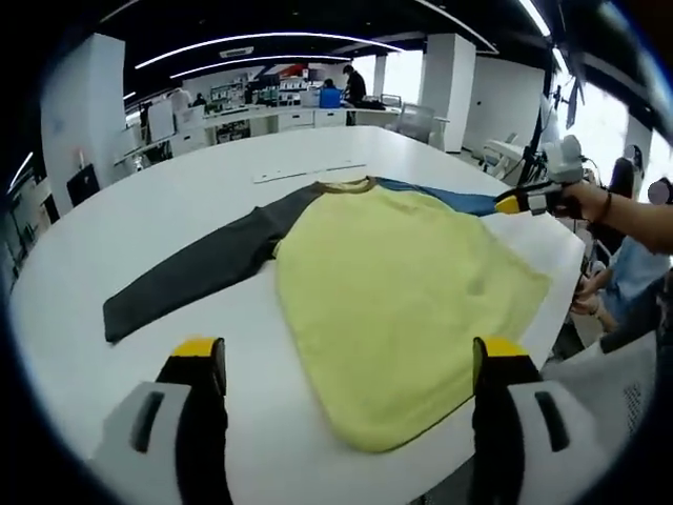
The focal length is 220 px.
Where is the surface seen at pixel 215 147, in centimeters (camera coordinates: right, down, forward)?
(-57.0, -43.0, 76.9)

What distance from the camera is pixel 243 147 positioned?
2.373 ft

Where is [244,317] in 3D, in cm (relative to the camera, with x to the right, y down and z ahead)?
(-10.5, 7.2, 20.4)

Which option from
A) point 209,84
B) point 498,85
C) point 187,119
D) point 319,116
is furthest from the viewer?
point 209,84

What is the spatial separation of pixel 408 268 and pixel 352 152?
520 millimetres

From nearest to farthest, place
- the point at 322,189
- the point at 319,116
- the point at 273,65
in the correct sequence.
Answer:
the point at 322,189, the point at 319,116, the point at 273,65

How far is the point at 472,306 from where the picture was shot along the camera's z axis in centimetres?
22.2

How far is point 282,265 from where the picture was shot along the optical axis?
259mm

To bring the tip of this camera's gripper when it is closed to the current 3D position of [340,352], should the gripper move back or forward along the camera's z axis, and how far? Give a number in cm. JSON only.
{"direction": "forward", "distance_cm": 5.6}

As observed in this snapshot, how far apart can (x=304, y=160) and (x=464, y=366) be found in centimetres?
59.2

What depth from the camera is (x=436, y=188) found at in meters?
0.476

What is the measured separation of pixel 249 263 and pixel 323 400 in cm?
18.3

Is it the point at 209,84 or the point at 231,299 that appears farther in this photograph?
the point at 209,84

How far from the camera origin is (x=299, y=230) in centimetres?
31.0

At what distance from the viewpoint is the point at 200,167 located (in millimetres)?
568

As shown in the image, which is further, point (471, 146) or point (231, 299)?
point (471, 146)

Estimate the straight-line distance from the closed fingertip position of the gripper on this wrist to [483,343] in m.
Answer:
0.079

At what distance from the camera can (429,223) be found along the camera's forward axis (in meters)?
0.347

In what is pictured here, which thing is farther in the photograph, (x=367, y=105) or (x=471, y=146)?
(x=471, y=146)

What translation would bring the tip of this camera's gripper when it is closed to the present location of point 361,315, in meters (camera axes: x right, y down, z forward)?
(0.017, 0.017, 0.089)

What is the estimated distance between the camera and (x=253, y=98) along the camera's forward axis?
449.1cm

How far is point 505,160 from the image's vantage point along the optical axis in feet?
5.826

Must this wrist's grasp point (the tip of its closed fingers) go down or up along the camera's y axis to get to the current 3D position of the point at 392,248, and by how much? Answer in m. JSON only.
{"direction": "up", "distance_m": 0.048}

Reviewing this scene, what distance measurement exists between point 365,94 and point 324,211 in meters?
4.637

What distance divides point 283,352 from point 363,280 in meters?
0.118

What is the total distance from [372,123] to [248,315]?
139.98 inches

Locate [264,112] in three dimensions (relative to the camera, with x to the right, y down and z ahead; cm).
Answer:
(-94.7, -155.7, 209.2)
